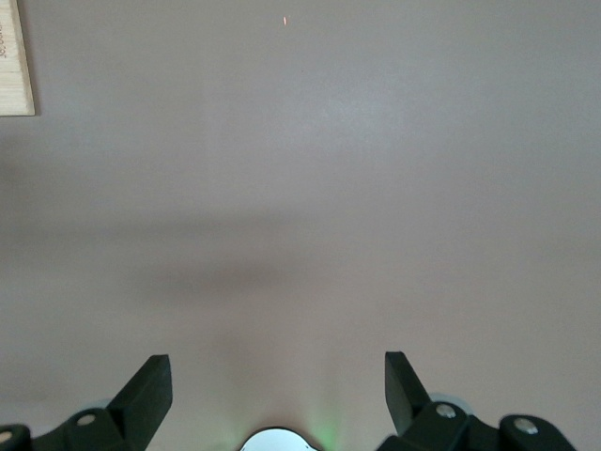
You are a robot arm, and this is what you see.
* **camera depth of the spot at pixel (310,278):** 65 cm
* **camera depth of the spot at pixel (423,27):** 58 cm
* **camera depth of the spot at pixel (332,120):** 60 cm
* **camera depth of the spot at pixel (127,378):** 69 cm
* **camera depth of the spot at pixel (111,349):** 68 cm
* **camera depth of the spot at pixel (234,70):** 59 cm
